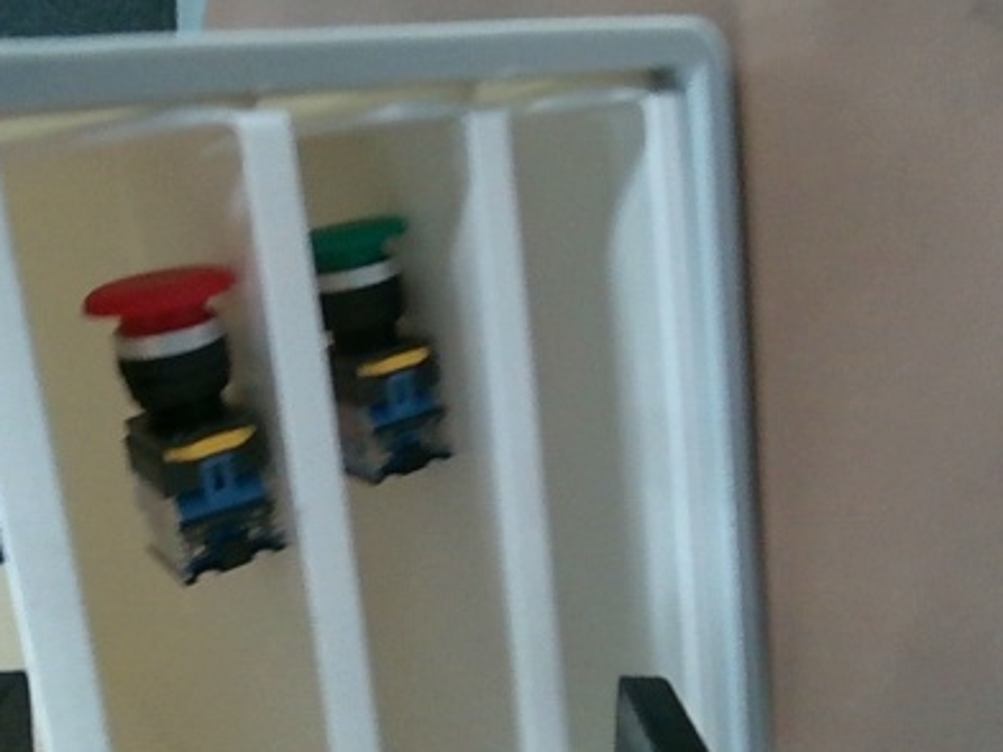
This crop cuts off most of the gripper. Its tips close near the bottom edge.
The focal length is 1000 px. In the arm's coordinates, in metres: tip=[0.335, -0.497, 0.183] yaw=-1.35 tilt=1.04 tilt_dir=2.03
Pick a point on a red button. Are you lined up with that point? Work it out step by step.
Red button: pixel (165, 300)
Going straight down, the gripper lands at: (966, 474)
Gap right in the image: about -0.105 m
Gap up in the image: about 0.051 m
Image right, in the arm's axes = (cos(yaw), sin(yaw)) = (cos(-1.35), sin(-1.35)) = (0.219, -0.976)
Image up, in the arm's axes = (-sin(yaw), cos(yaw)) = (0.976, 0.219)
Move = gap right * image right + gap up * image up = -0.105 * (0.219, -0.976) + 0.051 * (0.976, 0.219) = (0.027, 0.114) m
Target = tip + move = (0.335, -0.497) + (0.027, 0.114) = (0.362, -0.383) m
Length of the move = sqrt(0.027^2 + 0.114^2) = 0.117 m
Lined up (within 0.02 m)? 0.117 >= 0.02, so no
